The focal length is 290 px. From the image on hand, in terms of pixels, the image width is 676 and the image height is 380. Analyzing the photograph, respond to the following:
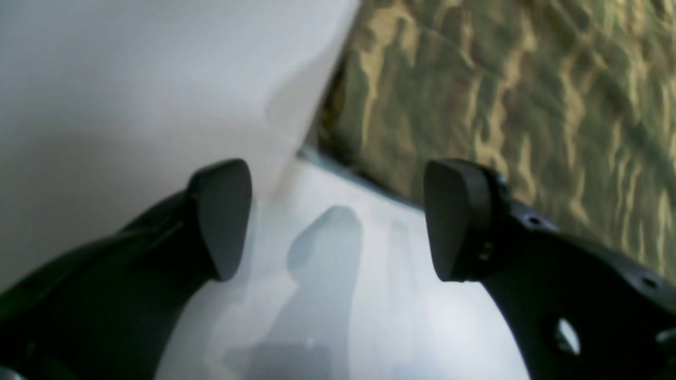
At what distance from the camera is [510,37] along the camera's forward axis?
20.4 cm

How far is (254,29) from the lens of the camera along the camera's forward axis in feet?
0.460

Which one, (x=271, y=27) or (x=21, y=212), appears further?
(x=271, y=27)

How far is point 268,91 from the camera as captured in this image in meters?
0.138

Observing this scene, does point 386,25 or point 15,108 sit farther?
point 386,25

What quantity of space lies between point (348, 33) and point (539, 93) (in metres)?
0.150

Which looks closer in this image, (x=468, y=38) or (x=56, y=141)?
(x=56, y=141)

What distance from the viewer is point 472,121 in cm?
18.3

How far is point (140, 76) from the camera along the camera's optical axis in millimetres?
121

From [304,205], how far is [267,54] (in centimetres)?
7.6

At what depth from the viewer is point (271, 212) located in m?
0.131

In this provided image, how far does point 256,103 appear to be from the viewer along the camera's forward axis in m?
0.135

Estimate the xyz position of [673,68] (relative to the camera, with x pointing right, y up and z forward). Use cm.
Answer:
(31.5, 12.0, 26.6)

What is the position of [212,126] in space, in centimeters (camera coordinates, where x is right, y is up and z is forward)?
(-5.8, 3.0, 12.7)

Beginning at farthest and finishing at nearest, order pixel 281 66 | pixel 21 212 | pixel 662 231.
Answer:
pixel 662 231 → pixel 281 66 → pixel 21 212

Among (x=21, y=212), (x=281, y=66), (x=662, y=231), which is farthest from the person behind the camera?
(x=662, y=231)

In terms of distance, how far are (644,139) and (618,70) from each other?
0.201 feet

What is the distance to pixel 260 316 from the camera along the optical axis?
12.3 cm

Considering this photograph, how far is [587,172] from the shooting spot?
213 millimetres

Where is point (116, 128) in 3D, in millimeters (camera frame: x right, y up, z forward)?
(-92, 26, 115)

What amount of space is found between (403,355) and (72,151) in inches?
6.68

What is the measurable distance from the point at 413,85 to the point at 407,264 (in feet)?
0.335

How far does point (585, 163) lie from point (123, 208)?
289 mm
